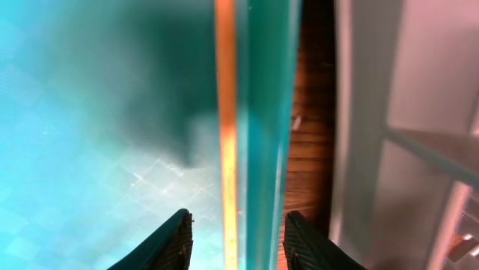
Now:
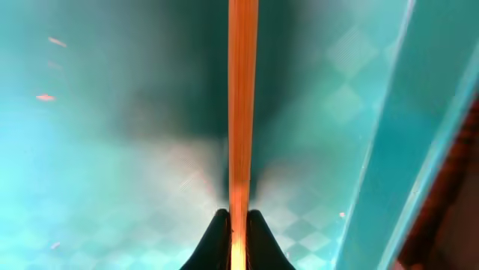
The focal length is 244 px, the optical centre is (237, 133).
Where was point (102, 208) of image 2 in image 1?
[17, 220]
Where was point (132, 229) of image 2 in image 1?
[49, 238]
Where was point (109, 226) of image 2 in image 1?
[25, 238]
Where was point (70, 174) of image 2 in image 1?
out of view
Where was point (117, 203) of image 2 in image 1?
[32, 214]
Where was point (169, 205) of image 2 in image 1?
[82, 213]
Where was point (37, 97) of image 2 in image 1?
out of view
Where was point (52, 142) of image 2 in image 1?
out of view
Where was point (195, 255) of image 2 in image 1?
on the gripper
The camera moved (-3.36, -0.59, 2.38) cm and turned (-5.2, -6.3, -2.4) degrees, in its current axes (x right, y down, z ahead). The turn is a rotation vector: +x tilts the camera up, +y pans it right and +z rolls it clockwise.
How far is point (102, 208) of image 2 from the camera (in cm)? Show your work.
In image 1: (17, 220)
Lens distortion: small
Corrected for the turn = (17, 220) rotated by (5.2, 6.3, 2.4) degrees = (63, 182)
Shift in x = 63 - 102 = -39 px
Pixels from centre = 63 - 237 = -174 px
Depth = (focal length · move right - pixels from centre · move ahead) / shift = (244 · (-3.36) - (-174) · 2.38) / (-39) = (-819.84 - (-414.12)) / (-39) = -405.72 / (-39) = 10.4 cm
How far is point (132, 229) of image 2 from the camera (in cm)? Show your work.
In image 1: (49, 238)
Lens distortion: small
Corrected for the turn = (49, 238) rotated by (5.2, 6.3, 2.4) degrees = (90, 200)
Shift in x = 90 - 132 = -42 px
Pixels from centre = 90 - 237 = -147 px
Depth = (focal length · move right - pixels from centre · move ahead) / shift = (244 · (-3.36) - (-147) · 2.38) / (-42) = (-819.84 - (-349.86)) / (-42) = -469.98 / (-42) = 11.2 cm
